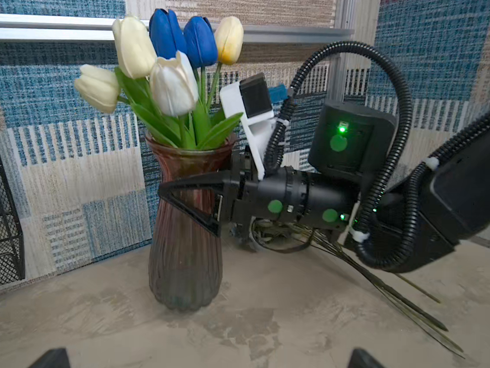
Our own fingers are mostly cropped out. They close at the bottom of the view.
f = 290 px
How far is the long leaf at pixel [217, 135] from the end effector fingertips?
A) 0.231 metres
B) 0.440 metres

A

